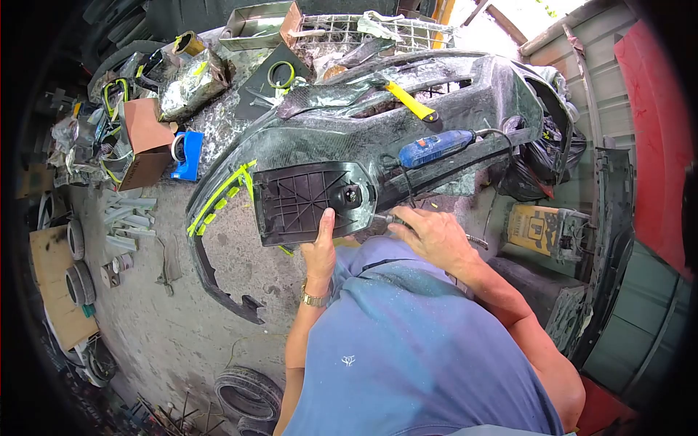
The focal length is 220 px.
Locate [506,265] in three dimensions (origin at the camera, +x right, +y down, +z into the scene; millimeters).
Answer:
(1047, 344, 1315)

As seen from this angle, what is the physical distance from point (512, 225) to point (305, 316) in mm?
1612

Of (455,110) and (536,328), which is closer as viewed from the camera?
(536,328)

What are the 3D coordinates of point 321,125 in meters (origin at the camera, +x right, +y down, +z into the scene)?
(-0.078, -0.185, 0.422)

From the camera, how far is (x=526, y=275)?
3.475 ft

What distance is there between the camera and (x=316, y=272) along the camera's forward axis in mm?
340

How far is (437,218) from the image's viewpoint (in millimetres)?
315

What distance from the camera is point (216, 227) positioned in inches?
54.73

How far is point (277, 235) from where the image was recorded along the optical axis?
0.294m

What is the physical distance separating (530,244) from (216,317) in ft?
8.194

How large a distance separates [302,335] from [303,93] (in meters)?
0.497

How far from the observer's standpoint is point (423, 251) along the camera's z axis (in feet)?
1.050

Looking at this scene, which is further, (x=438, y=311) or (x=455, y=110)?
(x=455, y=110)

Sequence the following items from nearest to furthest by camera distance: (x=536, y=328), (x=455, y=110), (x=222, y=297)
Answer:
(x=536, y=328) < (x=455, y=110) < (x=222, y=297)

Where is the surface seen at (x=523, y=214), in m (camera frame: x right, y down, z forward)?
(1.162, -0.018, 1.272)

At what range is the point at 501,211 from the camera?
1.531 meters

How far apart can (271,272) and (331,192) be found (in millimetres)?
1288

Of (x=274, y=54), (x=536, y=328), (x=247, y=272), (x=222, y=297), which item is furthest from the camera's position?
(x=247, y=272)

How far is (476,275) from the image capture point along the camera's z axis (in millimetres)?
305

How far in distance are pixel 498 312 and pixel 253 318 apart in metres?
0.918

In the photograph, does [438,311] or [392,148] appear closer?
[438,311]

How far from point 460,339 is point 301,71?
2.370ft

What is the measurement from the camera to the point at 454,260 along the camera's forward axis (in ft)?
1.000
